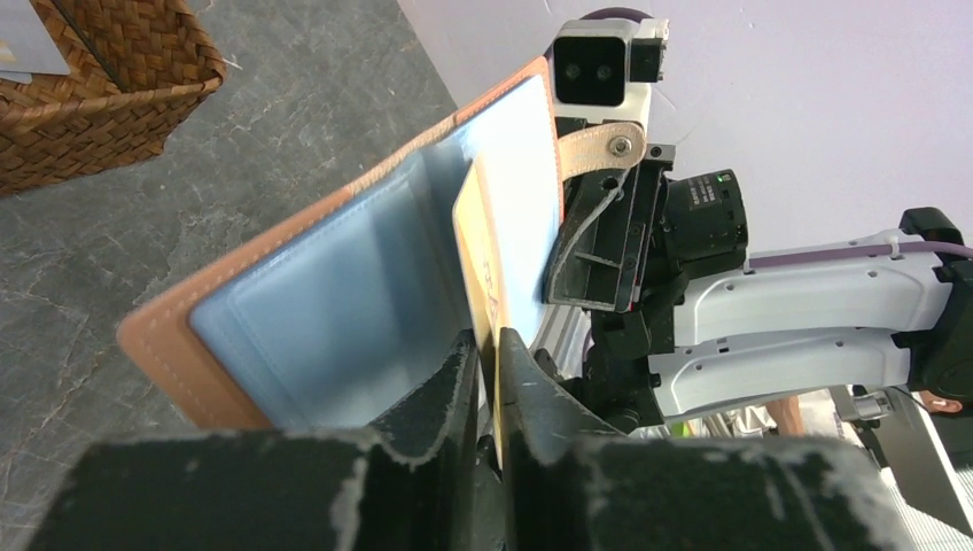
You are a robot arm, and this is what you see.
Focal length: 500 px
Q: Along the gripper's pointing direction, would the brown woven basket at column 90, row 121 lie beyond a 20 centimetres advance? Reply YES or NO.
A: NO.
Q: On which side, left or right, of the fingers is the brown woven basket? Answer in a sentence.
A: The brown woven basket lies to the gripper's left.
